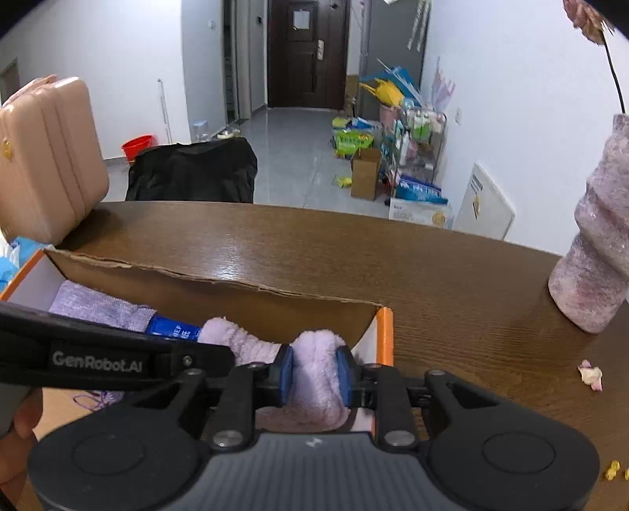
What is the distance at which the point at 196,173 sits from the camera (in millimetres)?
893

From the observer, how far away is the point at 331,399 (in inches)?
4.75

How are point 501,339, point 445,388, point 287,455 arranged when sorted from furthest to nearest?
point 501,339
point 445,388
point 287,455

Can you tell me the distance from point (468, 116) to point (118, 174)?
111.59 inches

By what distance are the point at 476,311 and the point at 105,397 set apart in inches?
12.63

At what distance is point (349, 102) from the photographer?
3.301m

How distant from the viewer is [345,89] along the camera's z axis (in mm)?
3447

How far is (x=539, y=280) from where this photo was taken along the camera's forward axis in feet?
0.940

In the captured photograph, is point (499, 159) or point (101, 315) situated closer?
point (101, 315)

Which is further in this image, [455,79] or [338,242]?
[455,79]

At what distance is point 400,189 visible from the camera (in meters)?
1.445

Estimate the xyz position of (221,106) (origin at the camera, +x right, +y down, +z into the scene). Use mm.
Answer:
(-1000, -1899, 2605)

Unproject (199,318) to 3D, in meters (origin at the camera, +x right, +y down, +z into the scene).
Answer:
(-0.081, 0.024, 0.194)

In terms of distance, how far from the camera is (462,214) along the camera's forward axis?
111.9 cm

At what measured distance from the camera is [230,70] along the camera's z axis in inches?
101.10

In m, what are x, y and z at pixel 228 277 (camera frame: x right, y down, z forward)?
(-0.082, -0.006, 0.269)

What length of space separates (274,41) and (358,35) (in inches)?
45.80

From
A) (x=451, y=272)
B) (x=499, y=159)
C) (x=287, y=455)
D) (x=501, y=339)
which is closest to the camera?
(x=287, y=455)

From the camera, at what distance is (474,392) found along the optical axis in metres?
0.073

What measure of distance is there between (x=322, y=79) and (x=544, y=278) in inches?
166.65

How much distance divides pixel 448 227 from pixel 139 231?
4.091ft

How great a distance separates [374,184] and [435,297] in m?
1.637

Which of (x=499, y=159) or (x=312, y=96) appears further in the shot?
(x=312, y=96)
